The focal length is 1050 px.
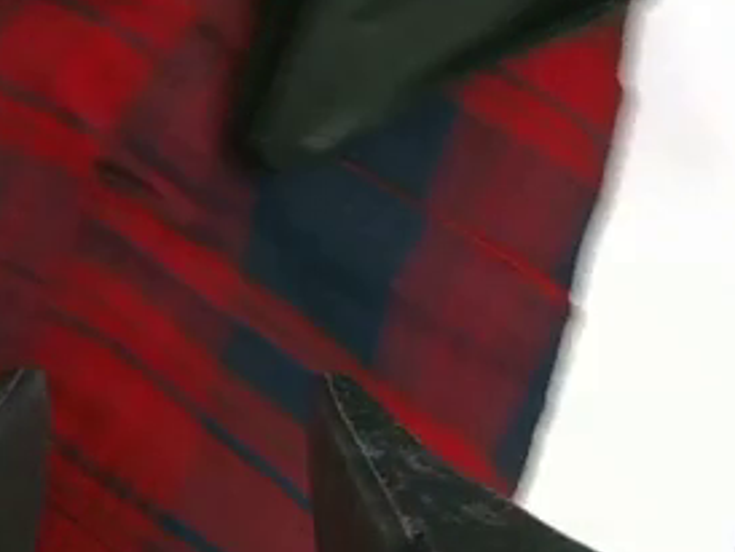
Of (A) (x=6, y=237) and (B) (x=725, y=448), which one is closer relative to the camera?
(A) (x=6, y=237)

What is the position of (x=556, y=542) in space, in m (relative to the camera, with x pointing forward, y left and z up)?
(0.090, -0.015, -0.022)

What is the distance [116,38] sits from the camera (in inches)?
7.44

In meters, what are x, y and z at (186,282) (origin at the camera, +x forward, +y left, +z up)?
(0.210, 0.037, -0.001)

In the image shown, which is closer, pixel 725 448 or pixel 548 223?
pixel 548 223

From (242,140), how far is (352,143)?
0.084 ft

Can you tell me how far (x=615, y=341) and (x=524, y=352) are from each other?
86mm

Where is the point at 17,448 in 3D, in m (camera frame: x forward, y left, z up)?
(0.130, 0.045, -0.022)

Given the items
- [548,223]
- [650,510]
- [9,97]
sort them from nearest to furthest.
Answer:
[9,97]
[548,223]
[650,510]

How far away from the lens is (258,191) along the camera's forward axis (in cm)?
22.1

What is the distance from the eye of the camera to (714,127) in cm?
36.2

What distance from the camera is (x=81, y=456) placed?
0.191 metres

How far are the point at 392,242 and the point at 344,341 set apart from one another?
25 mm

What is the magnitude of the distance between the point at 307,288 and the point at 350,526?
4.72 inches

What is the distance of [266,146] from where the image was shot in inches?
8.25

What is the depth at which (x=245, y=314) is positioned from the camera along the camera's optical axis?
0.715 feet

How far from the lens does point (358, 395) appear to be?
133 millimetres

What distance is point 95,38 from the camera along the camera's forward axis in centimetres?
18.7

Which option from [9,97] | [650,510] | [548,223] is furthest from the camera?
[650,510]

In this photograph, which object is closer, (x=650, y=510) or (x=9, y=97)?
(x=9, y=97)

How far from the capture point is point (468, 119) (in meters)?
0.245

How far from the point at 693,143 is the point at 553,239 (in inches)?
4.52

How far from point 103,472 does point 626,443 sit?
194 millimetres
